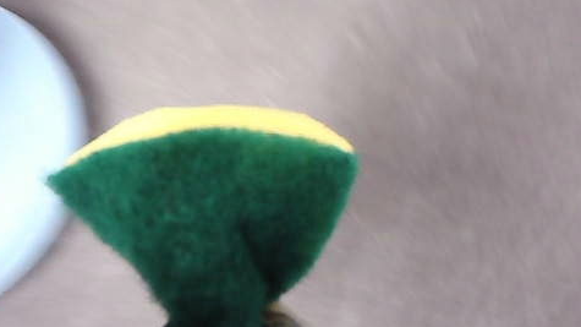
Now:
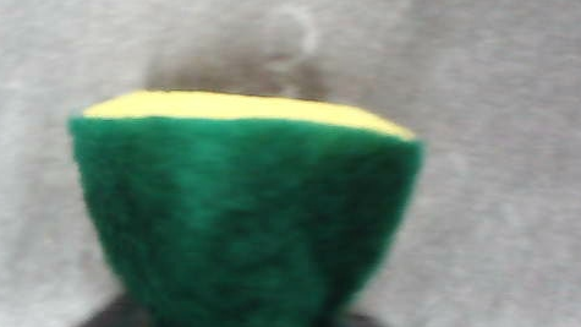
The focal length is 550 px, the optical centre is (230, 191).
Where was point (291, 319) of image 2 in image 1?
moved
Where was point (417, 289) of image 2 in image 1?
[337, 266]
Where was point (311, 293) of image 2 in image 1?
moved
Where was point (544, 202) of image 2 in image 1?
[389, 232]
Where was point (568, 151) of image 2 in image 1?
[396, 211]
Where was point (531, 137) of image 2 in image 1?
[381, 205]
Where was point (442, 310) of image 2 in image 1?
[348, 276]
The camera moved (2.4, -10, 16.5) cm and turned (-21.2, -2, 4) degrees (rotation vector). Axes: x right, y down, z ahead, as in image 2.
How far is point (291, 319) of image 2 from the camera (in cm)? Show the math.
Match in image 1: it moved, so can't triangulate
Depth by eye ≈ 10.8 cm
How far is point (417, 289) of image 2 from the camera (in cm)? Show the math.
Match in image 1: (337, 266)
Lens distortion: small
With the camera's turn undone = (337, 266) rotated by (21.2, 2, -4) degrees = (358, 51)
Shift in y = 51 − 289 = -238 px
Pixels from centre = 51 − 191 = -140 px
Depth = (focal length × move down − pixels from centre × move ahead) ÷ shift = (550 × (-10) − (-140) × 16.5) ÷ (-238) = (-5500 − (-2310)) ÷ (-238) = -3190 ÷ (-238) = 13.4 cm
